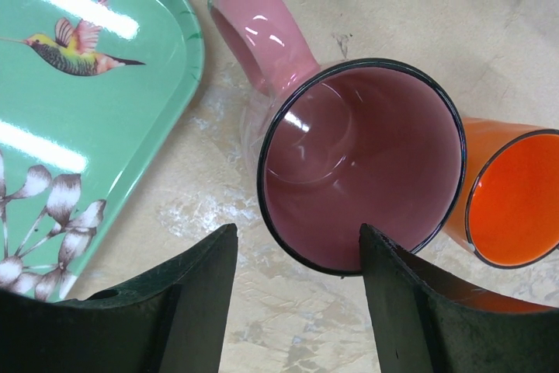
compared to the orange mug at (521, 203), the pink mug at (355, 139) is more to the left in this shot.
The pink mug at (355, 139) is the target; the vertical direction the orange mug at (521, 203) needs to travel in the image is up.
